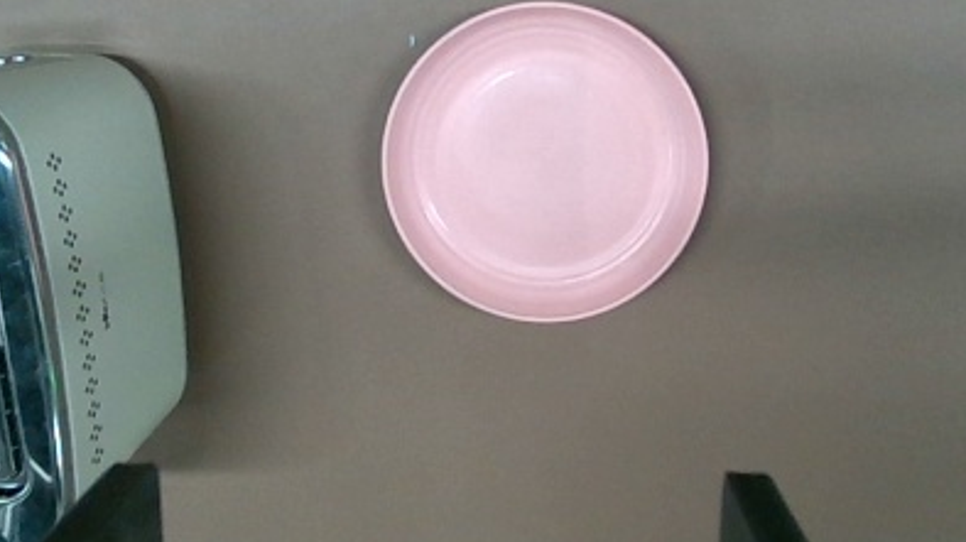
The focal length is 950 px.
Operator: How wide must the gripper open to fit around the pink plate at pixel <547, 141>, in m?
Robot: Approx. 0.201 metres
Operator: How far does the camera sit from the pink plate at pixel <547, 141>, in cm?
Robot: Approx. 60.0 centimetres
